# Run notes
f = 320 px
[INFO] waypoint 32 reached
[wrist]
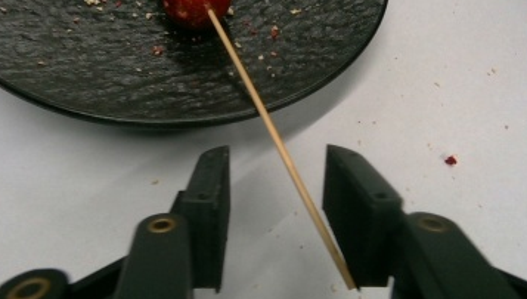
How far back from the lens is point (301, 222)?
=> 125 millimetres
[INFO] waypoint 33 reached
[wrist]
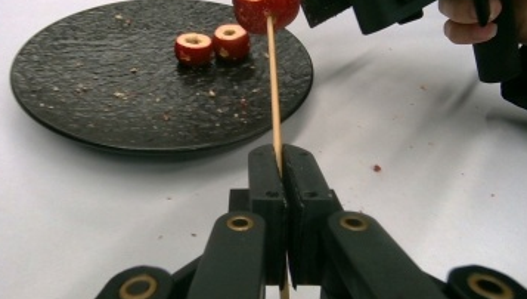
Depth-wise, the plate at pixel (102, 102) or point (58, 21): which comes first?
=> the plate at pixel (102, 102)
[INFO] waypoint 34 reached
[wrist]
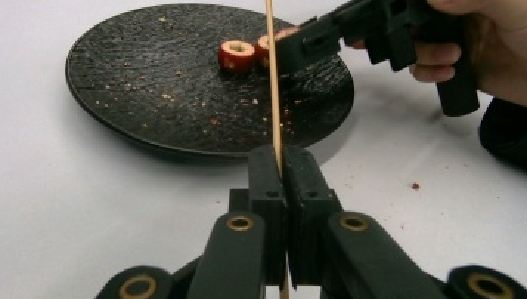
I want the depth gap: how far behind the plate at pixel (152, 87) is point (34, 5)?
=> 86 millimetres
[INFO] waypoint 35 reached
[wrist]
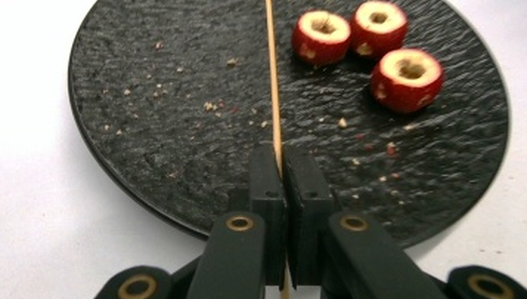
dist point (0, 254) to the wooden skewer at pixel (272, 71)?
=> 140 millimetres
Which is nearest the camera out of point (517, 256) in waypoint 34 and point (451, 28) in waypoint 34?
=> point (517, 256) in waypoint 34
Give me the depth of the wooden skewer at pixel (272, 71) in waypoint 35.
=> 165 millimetres
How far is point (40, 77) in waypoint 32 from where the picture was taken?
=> 110 millimetres
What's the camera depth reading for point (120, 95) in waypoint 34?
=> 202 millimetres
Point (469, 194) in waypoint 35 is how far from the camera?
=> 127 millimetres
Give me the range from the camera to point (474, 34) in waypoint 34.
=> 231 millimetres
